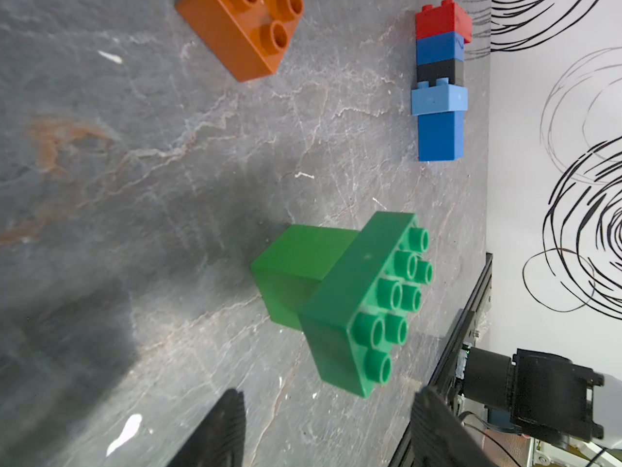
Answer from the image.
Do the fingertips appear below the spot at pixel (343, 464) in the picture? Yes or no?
no
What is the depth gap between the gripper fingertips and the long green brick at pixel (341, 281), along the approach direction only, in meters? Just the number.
0.028
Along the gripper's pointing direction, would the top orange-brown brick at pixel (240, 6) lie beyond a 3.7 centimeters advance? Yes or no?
yes
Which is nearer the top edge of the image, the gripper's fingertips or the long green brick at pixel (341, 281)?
the long green brick at pixel (341, 281)
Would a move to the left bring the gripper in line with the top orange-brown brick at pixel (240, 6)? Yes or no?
yes
